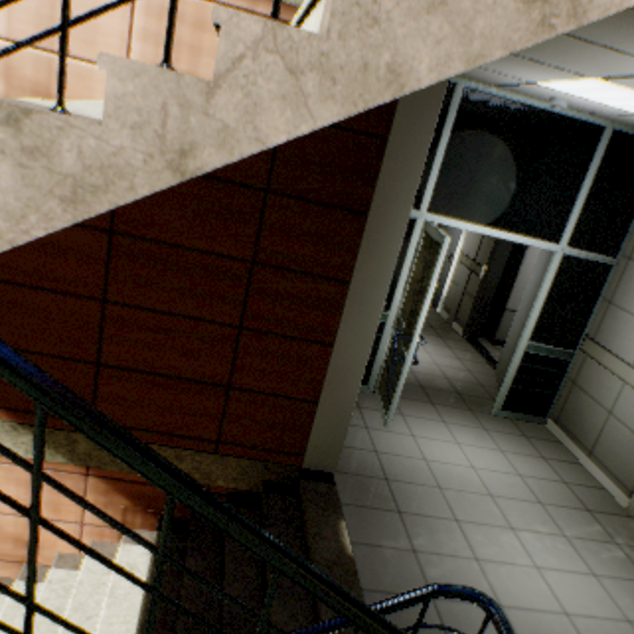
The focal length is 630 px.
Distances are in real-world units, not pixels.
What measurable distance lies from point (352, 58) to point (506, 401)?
6.33 metres

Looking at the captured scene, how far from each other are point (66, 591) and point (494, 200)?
5.51 m

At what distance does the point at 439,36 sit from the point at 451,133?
194 inches

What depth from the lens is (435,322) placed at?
1132 centimetres

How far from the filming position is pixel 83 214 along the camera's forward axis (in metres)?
1.89

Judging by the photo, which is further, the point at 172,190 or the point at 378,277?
the point at 378,277

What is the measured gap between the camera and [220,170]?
4.52 m

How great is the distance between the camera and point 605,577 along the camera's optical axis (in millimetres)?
4678

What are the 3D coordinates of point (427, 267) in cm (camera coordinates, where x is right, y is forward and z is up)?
(107, 633, 43)

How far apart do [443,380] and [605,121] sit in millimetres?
3420

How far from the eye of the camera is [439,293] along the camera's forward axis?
1233 centimetres

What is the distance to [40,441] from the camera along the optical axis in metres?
1.32

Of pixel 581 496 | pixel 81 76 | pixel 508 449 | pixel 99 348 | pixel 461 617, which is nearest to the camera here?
pixel 461 617

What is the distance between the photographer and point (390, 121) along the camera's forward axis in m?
4.55

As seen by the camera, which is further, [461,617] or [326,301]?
[326,301]

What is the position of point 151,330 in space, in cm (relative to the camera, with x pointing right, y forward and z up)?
(-125, 478, -14)

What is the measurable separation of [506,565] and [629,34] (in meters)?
3.41

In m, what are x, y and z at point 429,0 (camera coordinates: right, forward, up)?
(0.29, 1.84, 0.81)

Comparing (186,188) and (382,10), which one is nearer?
(382,10)

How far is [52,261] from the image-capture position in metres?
4.57

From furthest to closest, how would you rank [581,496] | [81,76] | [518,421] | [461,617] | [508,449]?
[518,421] → [508,449] → [581,496] → [81,76] → [461,617]

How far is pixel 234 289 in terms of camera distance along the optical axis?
15.6ft

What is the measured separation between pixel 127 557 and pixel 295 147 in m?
3.40
